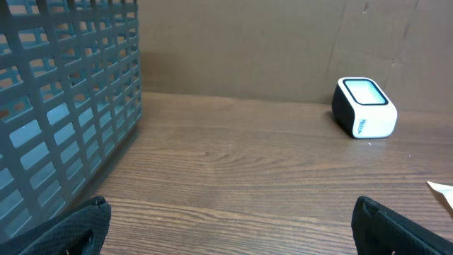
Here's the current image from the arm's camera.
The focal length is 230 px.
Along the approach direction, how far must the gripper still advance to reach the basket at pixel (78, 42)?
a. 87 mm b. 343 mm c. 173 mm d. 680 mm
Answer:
c
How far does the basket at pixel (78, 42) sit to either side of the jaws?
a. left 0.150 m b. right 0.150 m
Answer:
a
